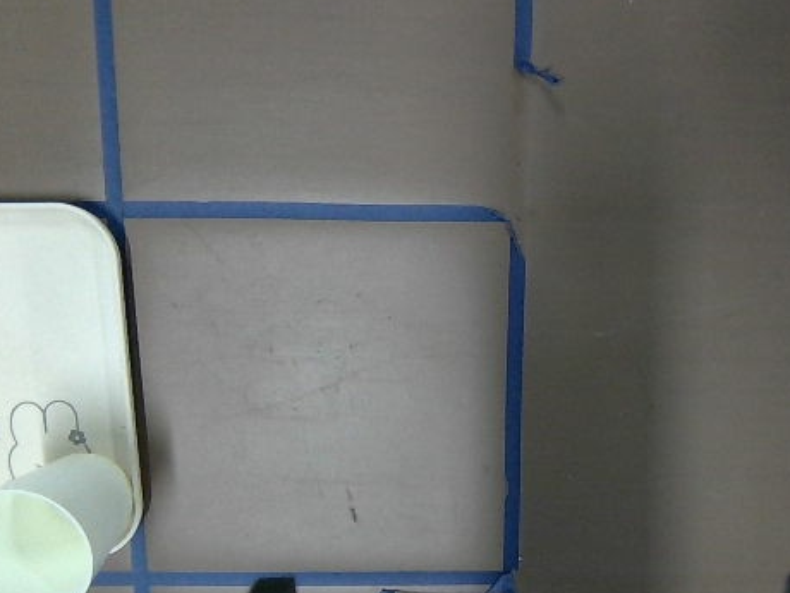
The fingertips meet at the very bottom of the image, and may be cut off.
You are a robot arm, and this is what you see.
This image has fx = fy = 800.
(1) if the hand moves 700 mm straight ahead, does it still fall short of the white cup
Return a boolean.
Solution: False
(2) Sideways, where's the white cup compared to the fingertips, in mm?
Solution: Left 289 mm.
